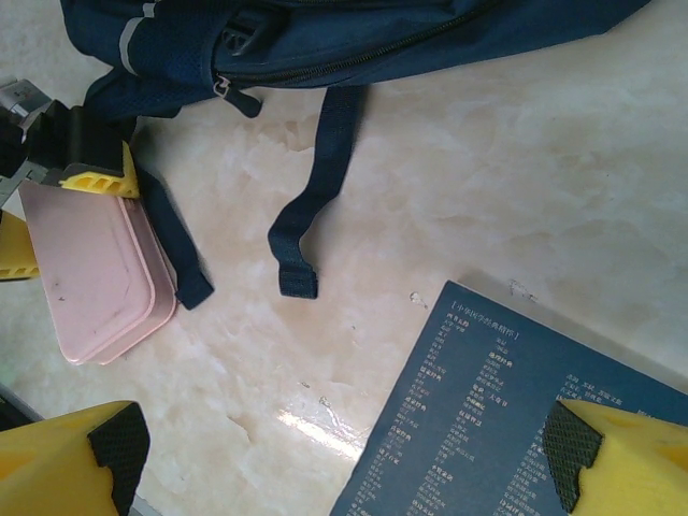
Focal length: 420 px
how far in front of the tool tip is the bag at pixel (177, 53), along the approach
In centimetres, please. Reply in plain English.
Projected onto the approach axis, the distance from the fingertips to the bag at pixel (177, 53) comes to 22.6 centimetres.
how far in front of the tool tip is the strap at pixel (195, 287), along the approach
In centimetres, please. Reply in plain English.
Projected onto the approach axis, the distance from the fingertips to the strap at pixel (195, 287) comes to 19.1 centimetres.
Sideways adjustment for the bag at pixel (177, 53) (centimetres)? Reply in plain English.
Lining my fingers up with the bag at pixel (177, 53) takes a sideways move of 10.4 centimetres left.
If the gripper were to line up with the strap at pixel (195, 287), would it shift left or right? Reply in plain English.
Relative to the gripper, the strap at pixel (195, 287) is on the left.
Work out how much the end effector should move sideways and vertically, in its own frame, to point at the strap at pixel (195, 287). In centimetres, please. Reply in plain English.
The alignment correction needed for the strap at pixel (195, 287) in the end effector's frame is 10.4 centimetres left and 7.2 centimetres down.
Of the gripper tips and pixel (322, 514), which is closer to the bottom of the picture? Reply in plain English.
Pixel (322, 514) is closer to the bottom edge than the gripper tips.
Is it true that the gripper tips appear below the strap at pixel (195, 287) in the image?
Yes.
